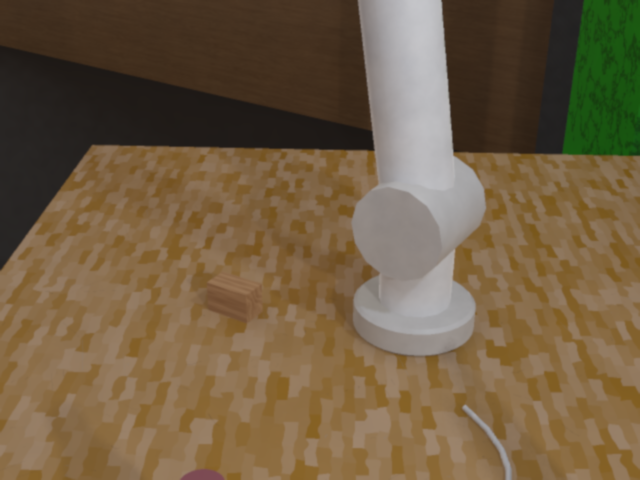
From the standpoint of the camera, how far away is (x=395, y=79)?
883 millimetres

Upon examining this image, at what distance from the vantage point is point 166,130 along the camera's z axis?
12.081 ft

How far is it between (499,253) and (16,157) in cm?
263.0

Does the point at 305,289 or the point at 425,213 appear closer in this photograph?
the point at 425,213

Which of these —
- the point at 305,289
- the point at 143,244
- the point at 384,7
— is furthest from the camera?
the point at 143,244

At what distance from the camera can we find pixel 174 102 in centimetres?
400.9

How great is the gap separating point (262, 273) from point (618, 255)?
479 millimetres

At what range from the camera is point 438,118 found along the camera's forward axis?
90.3cm

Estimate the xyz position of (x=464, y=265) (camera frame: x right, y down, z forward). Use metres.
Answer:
(0.190, 0.033, 1.170)

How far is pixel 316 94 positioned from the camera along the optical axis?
3.792 meters

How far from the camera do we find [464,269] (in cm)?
116.0

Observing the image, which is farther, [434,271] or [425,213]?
[434,271]

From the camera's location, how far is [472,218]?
3.170ft

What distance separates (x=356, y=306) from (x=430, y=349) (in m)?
0.099

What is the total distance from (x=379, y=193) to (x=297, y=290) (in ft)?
0.765

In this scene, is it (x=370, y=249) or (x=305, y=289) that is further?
(x=305, y=289)

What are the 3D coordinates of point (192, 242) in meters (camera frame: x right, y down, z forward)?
(-0.175, 0.003, 1.222)

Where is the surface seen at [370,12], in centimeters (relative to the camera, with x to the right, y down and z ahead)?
(4.9, -22.2, 87.1)

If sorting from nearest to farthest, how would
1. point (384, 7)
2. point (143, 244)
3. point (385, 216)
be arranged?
point (384, 7)
point (385, 216)
point (143, 244)

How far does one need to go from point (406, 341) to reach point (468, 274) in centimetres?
21.4

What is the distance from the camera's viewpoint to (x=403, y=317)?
0.987 m

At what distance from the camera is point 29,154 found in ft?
11.253

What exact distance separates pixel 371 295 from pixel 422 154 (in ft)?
0.652
